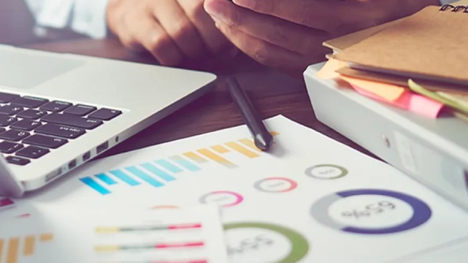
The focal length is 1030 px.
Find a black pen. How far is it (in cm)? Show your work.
Pixel: (250, 115)
Edge pixels: (228, 76), (268, 149)
Span in pixels = √((268 - 228)² + (149 - 76)²) = 83 px
Actual span ≈ 7.3 cm
Depth = focal length × actual span / span in pixels = 1030 × 7.3 / 83 = 90.6 cm
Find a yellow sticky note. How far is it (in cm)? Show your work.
Pixel: (377, 88)
Edge pixels: (341, 77), (402, 94)
Span in pixels = √((402 - 341)² + (94 - 77)²) = 63 px
Actual span ≈ 5.0 cm
Depth = focal length × actual span / span in pixels = 1030 × 5.0 / 63 = 81.7 cm
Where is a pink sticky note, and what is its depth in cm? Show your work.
Pixel: (409, 102)
Edge pixels: (352, 88), (441, 110)
Span in pixels = √((441 - 352)² + (110 - 88)²) = 92 px
Actual span ≈ 7.1 cm
Depth = focal length × actual span / span in pixels = 1030 × 7.1 / 92 = 79.5 cm
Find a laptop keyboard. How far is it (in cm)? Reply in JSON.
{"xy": [31, 121], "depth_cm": 91.8}
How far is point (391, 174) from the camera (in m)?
0.806
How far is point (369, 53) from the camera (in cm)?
85.0
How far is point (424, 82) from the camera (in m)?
0.813
